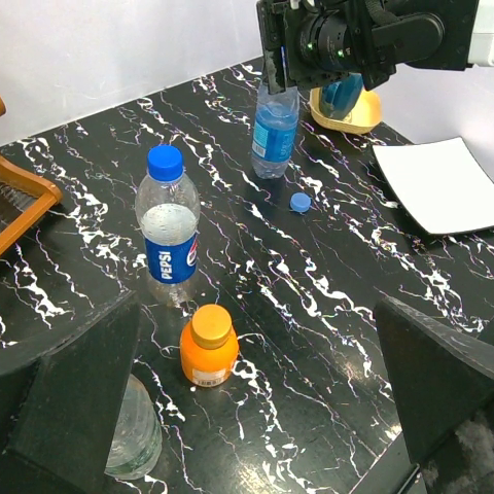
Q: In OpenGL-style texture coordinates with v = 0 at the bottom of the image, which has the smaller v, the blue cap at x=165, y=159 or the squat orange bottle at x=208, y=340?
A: the squat orange bottle
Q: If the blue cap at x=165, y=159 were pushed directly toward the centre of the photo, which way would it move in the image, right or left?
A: right
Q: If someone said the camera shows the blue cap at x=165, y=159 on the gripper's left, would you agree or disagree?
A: agree
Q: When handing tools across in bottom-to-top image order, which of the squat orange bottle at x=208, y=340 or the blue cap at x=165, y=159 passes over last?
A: the blue cap
